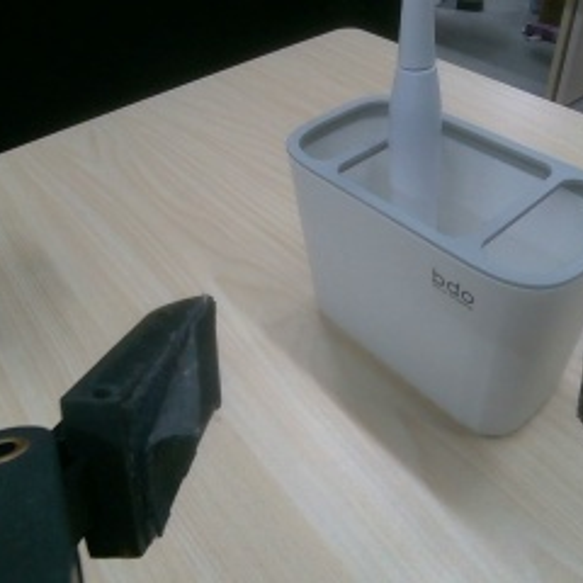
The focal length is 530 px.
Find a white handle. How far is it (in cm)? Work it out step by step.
Position in the image: (416, 110)
Endpoints: (389, 114), (440, 114)
Apparent size = 440 − 389 = 51 px
Physical size ≈ 2.1 cm
Depth = focal length × physical size / apparent size = 530 × 2.1 / 51 = 21.8 cm
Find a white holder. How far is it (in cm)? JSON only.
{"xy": [457, 275], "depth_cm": 19.4}
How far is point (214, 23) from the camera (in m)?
0.700
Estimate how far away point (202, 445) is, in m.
0.268
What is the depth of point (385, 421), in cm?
27.2
